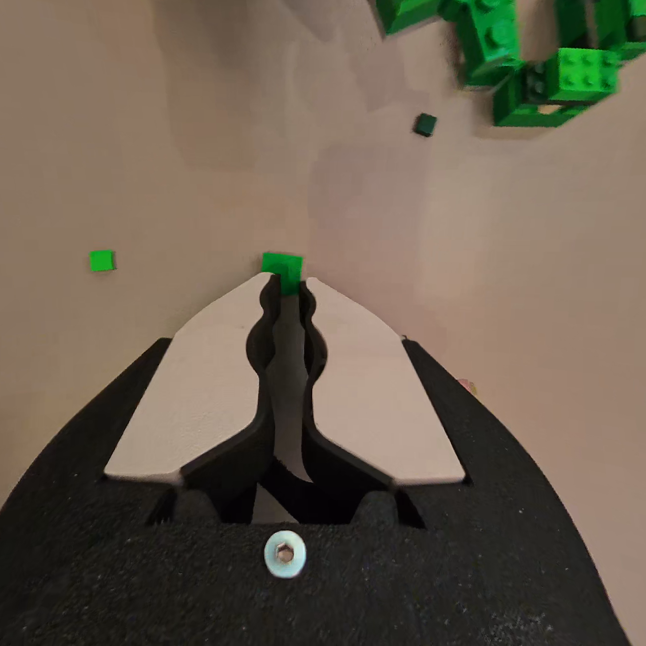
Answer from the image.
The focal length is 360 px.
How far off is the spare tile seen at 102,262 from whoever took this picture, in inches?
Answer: 5.2 in
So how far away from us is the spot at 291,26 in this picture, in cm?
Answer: 14.7 cm
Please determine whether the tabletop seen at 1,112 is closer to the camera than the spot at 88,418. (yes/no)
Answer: no
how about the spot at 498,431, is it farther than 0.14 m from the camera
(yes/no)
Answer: no
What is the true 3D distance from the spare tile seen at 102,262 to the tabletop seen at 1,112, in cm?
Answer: 7.2 cm
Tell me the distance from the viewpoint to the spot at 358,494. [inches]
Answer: 2.8 in
